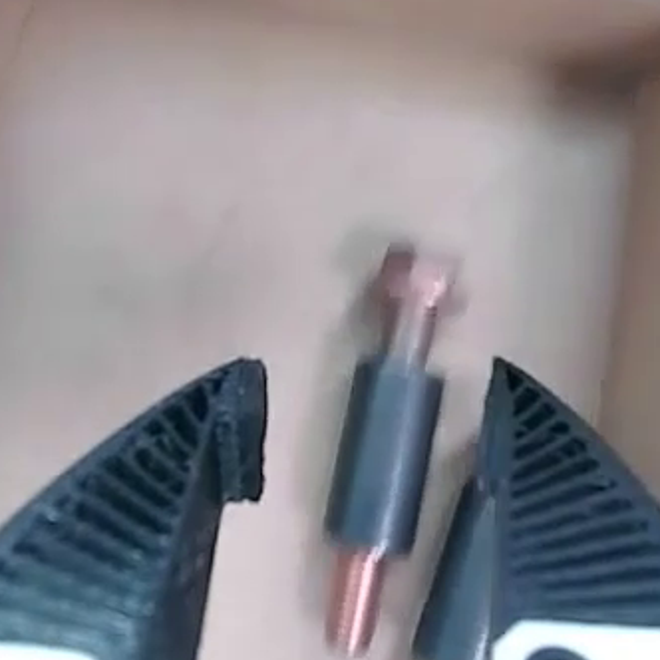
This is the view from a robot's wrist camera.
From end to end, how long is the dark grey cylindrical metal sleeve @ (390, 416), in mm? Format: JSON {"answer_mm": 35}
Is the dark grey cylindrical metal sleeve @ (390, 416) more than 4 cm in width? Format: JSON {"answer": false}
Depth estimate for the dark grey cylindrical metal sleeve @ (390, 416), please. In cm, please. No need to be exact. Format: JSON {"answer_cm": 17}
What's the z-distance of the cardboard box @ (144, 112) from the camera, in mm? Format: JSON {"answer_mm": 190}
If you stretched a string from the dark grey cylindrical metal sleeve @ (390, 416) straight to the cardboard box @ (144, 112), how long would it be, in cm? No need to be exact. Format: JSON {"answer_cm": 8}
